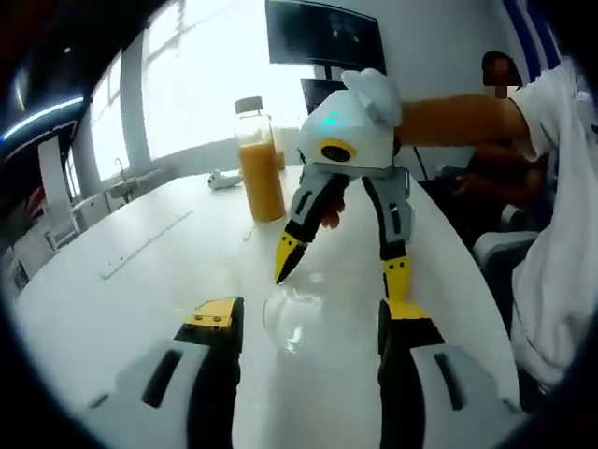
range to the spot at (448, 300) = 15.1 centimetres
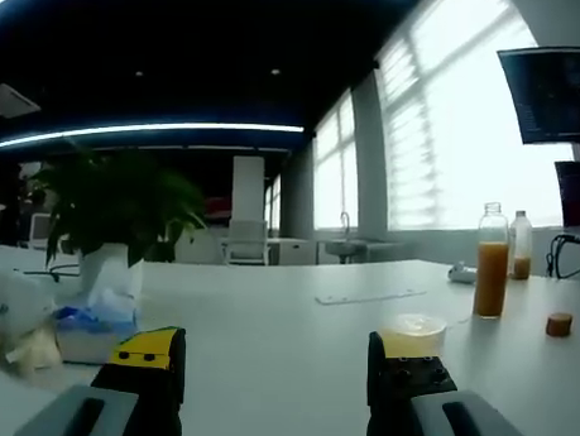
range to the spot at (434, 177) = 180.7 centimetres
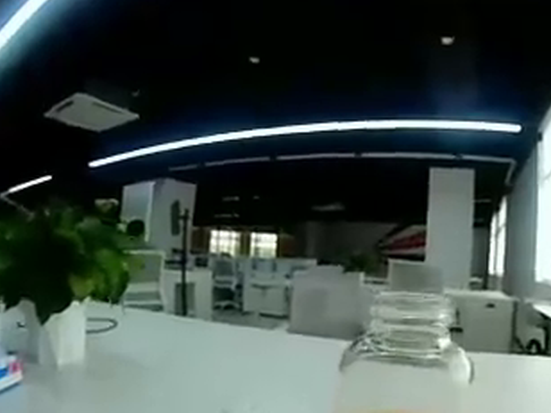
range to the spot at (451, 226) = 432.0 centimetres
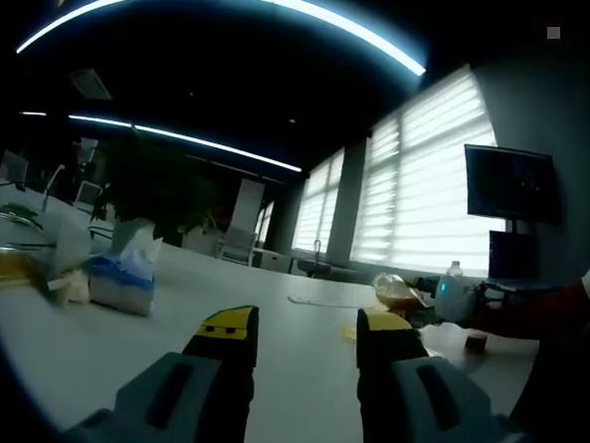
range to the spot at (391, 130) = 225.3 centimetres
